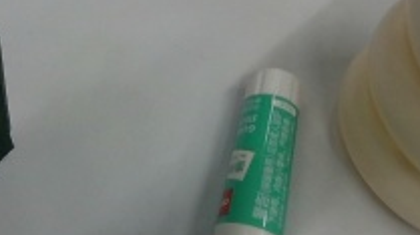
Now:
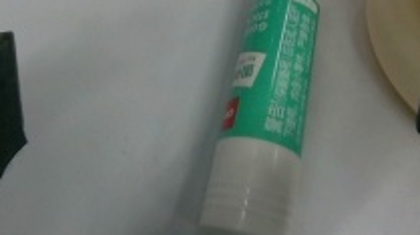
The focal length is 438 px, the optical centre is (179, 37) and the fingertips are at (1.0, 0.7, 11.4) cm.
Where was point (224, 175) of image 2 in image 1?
out of view
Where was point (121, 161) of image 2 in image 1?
[122, 226]
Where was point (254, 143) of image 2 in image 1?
[245, 228]
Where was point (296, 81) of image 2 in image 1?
[278, 175]
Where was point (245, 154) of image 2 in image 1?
out of view
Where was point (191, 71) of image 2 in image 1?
[193, 162]
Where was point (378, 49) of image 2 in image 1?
[349, 145]
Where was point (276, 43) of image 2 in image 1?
[262, 143]
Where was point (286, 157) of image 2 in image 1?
out of view
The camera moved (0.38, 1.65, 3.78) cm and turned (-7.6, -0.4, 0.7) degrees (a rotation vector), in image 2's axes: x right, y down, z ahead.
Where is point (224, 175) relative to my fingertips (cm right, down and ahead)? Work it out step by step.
In image 1: out of view, so can't triangulate
Estimated depth: about 12.2 cm
Right of the camera = (x - centre x) * depth / focal length = (224 - 179) * 12.2 / 438 = 1.3 cm
Down from the camera = (y - centre y) * depth / focal length = (175 - 37) * 12.2 / 438 = 3.8 cm
From the fingertips = (right, down, depth) - fingertips = (1.3, 3.8, 12.2) - (1.0, 0.7, 11.4) = (0.3, 3.1, 0.8) cm
Would the fingertips close on that exact spot? no
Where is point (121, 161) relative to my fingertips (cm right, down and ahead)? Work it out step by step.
In image 1: (122, 226)
Lens distortion: small
Without the rotation = (122, 226) rotated by (7.6, 0.4, -0.7) degrees = (130, 161)
Parallax in x = 130 - 121 = 9 px, too small to triangulate
Estimated depth: about 14.2 cm
Right of the camera = (x - centre x) * depth / focal length = (121 - 179) * 14.2 / 438 = -1.9 cm
Down from the camera = (y - centre y) * depth / focal length = (161 - 37) * 14.2 / 438 = 4.0 cm
From the fingertips = (right, down, depth) - fingertips = (-1.9, 4.0, 14.2) - (1.0, 0.7, 11.4) = (-2.9, 3.3, 2.8) cm
Would the fingertips close on that exact spot? no
